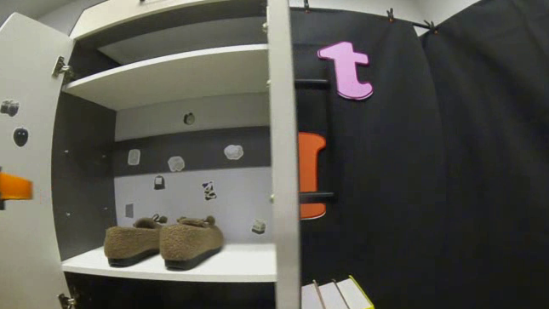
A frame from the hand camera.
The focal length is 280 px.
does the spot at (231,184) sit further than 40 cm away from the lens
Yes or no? Yes.
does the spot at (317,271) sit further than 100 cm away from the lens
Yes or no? No.
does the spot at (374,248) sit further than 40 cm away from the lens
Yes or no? Yes.
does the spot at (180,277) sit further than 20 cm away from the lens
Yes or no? Yes.
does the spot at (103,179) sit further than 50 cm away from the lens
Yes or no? Yes.
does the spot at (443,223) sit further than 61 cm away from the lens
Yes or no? Yes.
